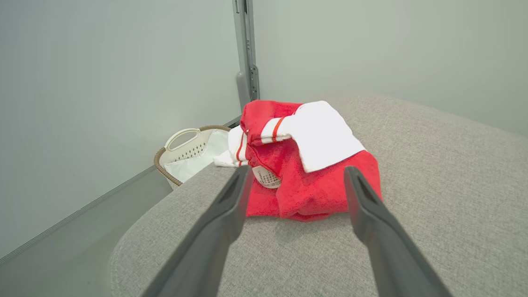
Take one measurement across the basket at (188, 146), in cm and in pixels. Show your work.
True size: about 9.4 cm
Edge pixels: (174, 134), (198, 156)
Size in pixels = sqrt((198 - 174)^2 + (156 - 134)^2) = 33 px
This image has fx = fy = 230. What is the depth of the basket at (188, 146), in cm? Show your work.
Distance = focal length * true size / size in pixels = 230 * 9.4 / 33 = 65.5 cm
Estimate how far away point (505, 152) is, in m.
0.29
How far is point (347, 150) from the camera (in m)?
0.21
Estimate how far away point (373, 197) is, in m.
0.09
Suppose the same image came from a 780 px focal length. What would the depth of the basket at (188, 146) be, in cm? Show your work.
Distance = focal length * true size / size in pixels = 780 * 9.4 / 33 = 222.2 cm
